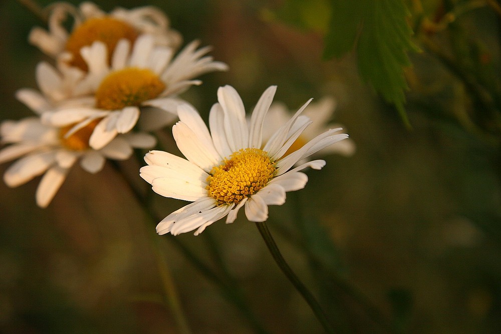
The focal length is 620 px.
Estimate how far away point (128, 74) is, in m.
0.165
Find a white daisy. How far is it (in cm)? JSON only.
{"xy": [230, 163], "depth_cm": 14.0}
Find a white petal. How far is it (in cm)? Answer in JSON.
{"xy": [309, 149], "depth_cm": 12.6}
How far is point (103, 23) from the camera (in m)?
0.183
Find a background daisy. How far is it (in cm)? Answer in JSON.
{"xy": [135, 87], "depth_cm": 16.1}
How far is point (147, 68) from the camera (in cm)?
16.9
